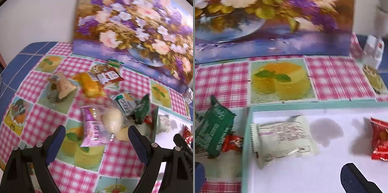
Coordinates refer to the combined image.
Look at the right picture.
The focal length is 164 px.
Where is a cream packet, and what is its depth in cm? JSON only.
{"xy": [283, 138], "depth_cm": 22.2}
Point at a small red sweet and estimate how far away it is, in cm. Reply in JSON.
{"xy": [233, 142], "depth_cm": 22.9}
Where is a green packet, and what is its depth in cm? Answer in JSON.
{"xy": [214, 133], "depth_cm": 22.2}
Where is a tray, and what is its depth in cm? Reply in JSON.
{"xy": [245, 167], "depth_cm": 20.1}
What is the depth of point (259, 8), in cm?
27.9
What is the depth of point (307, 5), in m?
0.27
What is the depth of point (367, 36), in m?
0.41
